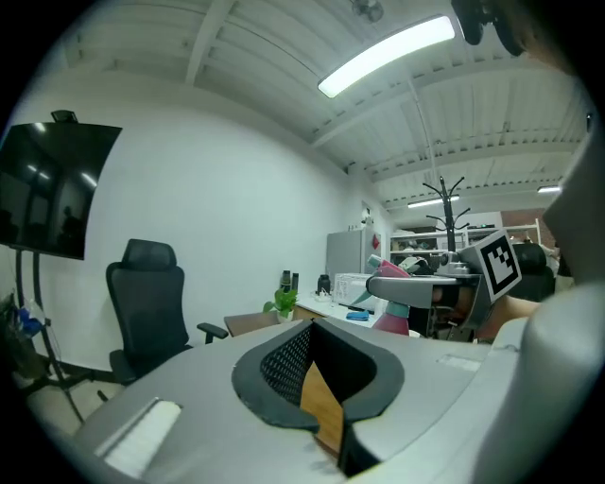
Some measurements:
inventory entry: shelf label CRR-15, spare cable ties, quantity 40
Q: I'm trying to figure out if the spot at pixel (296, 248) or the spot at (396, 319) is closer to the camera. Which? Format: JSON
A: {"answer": "spot at (396, 319)"}
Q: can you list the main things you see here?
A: office chair, tv screen, plant, coat rack, fridge, ceiling lights, black-and-white marker
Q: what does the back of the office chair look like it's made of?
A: it looks like mesh stretched over a plastic frame.
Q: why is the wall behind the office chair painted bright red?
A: it's not red, it's white.
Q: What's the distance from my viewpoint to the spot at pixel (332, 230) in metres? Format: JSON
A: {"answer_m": 1.93}
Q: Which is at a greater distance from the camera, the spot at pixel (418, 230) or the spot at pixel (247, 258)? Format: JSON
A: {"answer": "spot at pixel (418, 230)"}
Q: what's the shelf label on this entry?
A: the shelf label is CRR-15.
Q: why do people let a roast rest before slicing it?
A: resting helps the meat hold on to its juices when you cut it.
